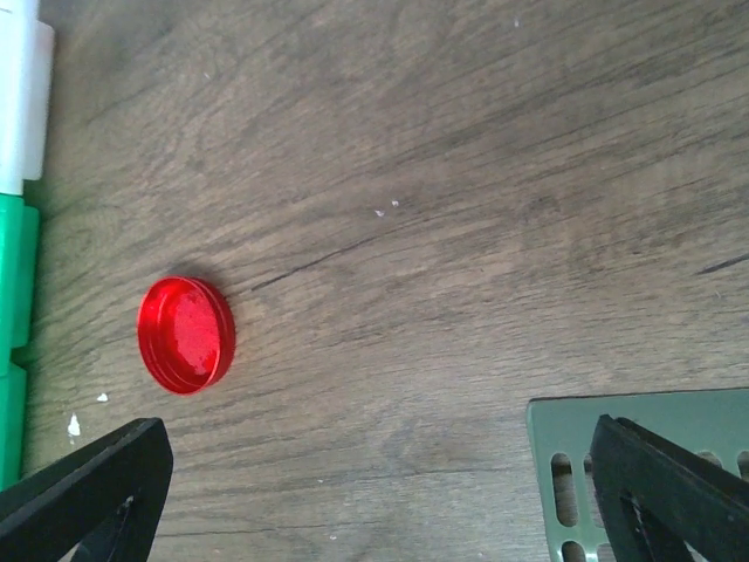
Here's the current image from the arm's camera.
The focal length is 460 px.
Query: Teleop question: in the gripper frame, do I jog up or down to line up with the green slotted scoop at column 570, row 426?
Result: down
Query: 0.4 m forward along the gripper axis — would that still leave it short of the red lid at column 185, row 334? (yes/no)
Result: No.
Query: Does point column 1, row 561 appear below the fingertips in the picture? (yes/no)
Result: Yes.
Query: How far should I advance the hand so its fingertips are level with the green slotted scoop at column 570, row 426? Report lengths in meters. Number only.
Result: 0.059
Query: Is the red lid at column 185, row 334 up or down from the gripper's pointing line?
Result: down
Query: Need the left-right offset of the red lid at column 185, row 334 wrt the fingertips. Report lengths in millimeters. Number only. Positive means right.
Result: -110
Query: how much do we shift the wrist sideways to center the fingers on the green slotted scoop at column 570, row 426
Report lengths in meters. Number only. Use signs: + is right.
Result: 0.071
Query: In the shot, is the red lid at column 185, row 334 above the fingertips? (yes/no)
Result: Yes.
